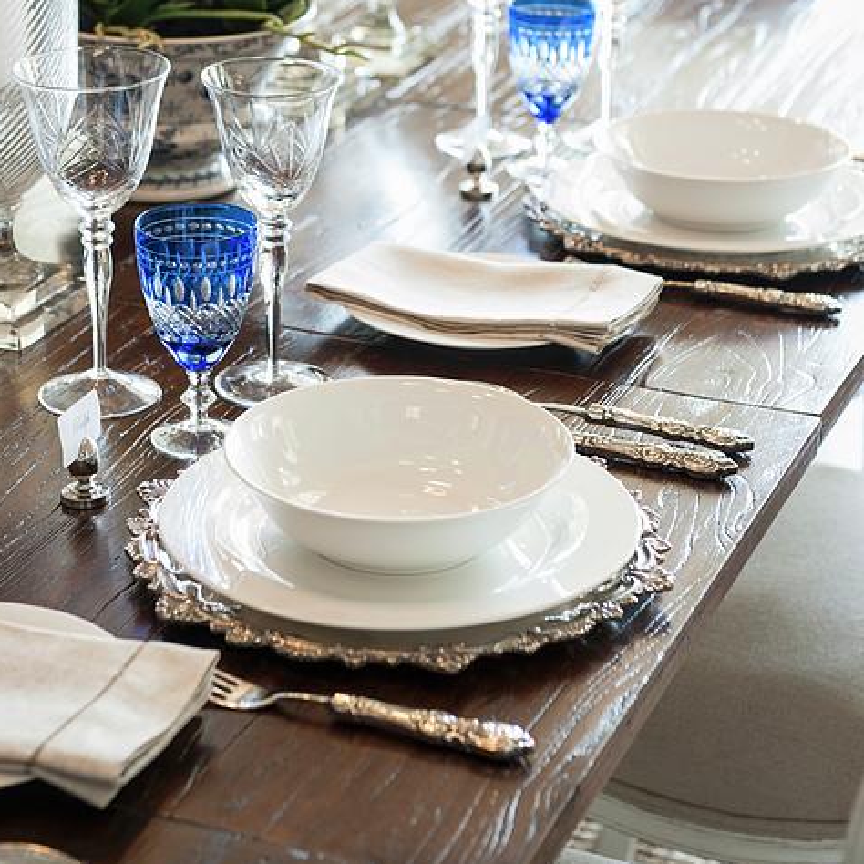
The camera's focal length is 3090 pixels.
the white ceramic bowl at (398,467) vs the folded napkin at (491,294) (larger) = The folded napkin.
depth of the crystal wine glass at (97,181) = 1.98 m.
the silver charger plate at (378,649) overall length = 0.29 m.
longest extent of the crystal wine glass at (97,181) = 0.24 m.
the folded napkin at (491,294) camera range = 2.12 m.
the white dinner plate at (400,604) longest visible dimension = 0.26 m.
